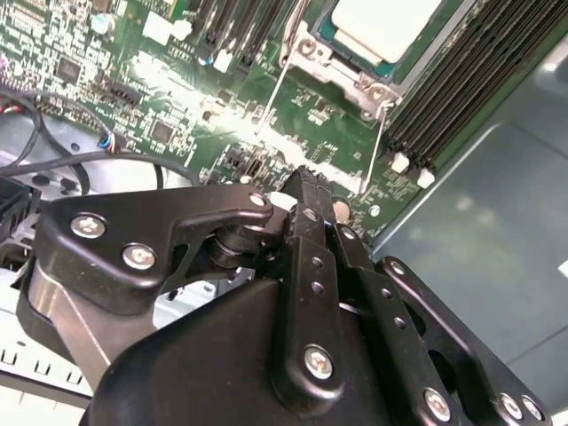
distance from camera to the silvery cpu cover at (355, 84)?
I'd say 19.1 cm.
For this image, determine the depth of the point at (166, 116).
20.9 cm, roughly.
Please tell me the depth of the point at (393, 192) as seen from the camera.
I'd say 23.6 cm.
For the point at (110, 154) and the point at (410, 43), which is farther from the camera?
It would be the point at (110, 154).
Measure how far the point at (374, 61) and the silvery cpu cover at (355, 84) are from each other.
The distance is about 1.5 cm.
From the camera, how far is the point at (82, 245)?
I'd estimate 6.5 cm.
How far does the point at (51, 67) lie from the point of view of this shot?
Roughly 19.4 cm.
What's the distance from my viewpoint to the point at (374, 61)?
Its depth is about 18.5 cm.
